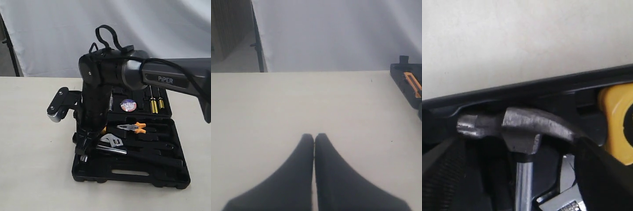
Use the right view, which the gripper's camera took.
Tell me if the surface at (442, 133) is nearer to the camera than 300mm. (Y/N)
Y
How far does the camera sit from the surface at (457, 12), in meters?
0.156m
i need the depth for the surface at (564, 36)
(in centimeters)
17.1cm
